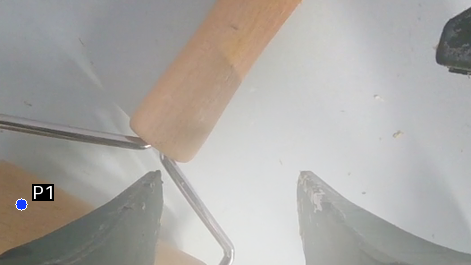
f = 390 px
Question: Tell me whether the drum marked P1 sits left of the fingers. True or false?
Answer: True

